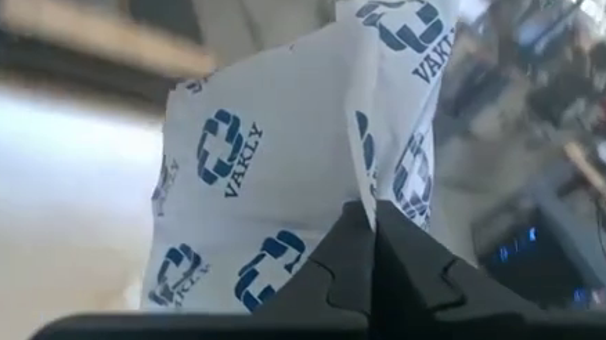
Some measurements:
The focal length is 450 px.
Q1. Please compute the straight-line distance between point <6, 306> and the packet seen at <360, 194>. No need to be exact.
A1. The segment joining point <6, 306> and the packet seen at <360, 194> has a length of 38 centimeters.

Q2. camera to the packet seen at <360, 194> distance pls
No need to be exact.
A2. Looking through the camera, the packet seen at <360, 194> is about 11 centimeters away.

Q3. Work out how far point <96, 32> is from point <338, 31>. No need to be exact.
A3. Point <338, 31> lies at a distance from point <96, 32> of about 66 centimeters.

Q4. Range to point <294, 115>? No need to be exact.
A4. Point <294, 115> is at a depth of 12 centimeters.

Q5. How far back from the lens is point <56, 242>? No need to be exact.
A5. The distance between the lens and point <56, 242> is 44 centimeters.

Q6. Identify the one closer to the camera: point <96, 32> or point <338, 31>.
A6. The nearer to the camera, of point <96, 32> and point <338, 31>, is point <338, 31>.

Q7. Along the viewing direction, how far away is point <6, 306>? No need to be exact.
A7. The distance between the lens and point <6, 306> is 37 centimeters.

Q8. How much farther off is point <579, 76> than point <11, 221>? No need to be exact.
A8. The depth gap between point <11, 221> and the farther point <579, 76> is 305 centimeters.

